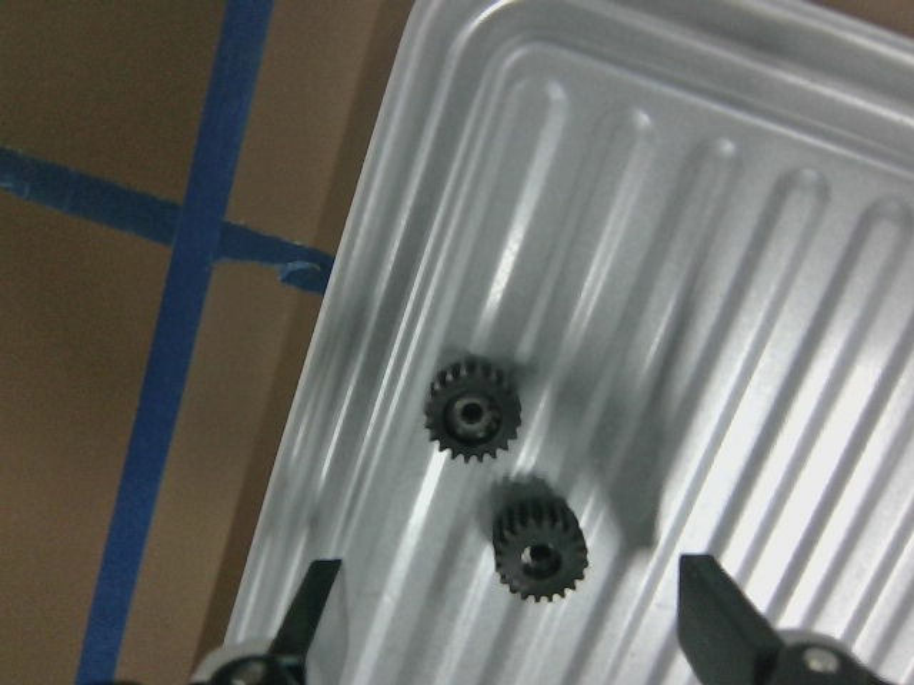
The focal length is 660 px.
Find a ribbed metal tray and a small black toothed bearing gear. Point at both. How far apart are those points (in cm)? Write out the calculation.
Ribbed metal tray: at (639, 203), depth: about 14.2 cm
Small black toothed bearing gear: at (474, 406), depth: about 14.2 cm
Offset across the image: about 5.6 cm
Depth offset = 14.2 - 14.2 = 0.0 cm
Distance = sqrt(offset across the image^2 + depth offset^2) = sqrt(5.6^2 + 0.0^2) = 5.6 cm
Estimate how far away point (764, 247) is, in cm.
14.2
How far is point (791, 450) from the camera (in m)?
0.150
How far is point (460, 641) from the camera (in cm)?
16.3
